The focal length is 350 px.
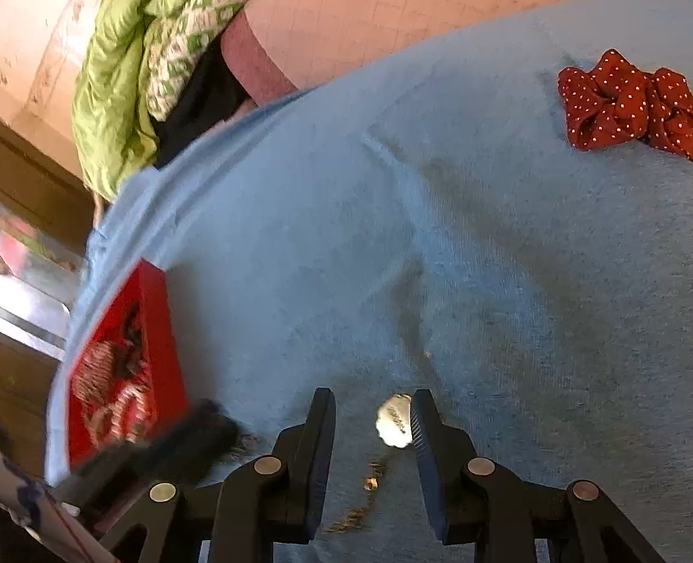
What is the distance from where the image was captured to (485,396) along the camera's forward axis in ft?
0.433

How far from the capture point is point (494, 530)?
5.1 centimetres

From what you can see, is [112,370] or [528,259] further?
[112,370]

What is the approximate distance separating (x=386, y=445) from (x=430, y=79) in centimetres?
30.0

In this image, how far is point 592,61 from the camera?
0.588 ft

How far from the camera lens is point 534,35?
234 mm

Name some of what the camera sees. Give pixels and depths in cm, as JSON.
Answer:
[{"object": "red polka-dot scrunchie", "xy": [633, 106], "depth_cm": 11.3}]

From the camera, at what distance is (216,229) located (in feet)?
1.181

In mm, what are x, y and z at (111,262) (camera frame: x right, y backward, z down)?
(-419, -523, -42)

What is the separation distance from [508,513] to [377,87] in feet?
1.213

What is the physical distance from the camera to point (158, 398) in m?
0.222

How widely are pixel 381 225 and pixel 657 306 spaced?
16.2cm

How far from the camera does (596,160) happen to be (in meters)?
0.147

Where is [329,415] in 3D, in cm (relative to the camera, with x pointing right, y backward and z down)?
(-0.6, -10.8, 4.4)

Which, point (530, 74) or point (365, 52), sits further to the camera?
point (365, 52)

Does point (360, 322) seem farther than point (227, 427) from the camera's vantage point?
Yes

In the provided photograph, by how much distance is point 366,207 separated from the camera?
0.768 feet
